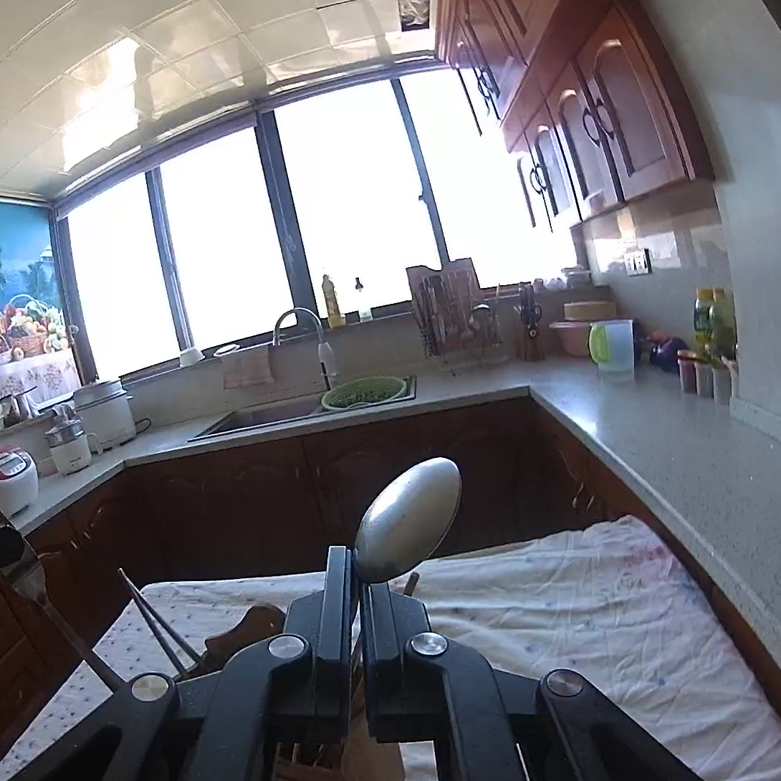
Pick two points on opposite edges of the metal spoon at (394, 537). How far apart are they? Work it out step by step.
Physical size ≈ 3.7 cm
Endpoints: (361, 579), (453, 463)
Size in pixels = √((453 − 361)² + (579 − 463)²) = 148 px
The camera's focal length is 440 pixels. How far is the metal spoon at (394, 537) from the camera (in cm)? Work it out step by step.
Depth = focal length × physical size ÷ size in pixels = 440 × 3.7 ÷ 148 = 11.0 cm
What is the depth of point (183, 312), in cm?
207.9
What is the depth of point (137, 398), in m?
2.063
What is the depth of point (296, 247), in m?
1.899
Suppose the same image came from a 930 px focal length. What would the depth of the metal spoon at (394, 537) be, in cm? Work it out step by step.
Depth = focal length × physical size ÷ size in pixels = 930 × 3.7 ÷ 148 = 23.2 cm
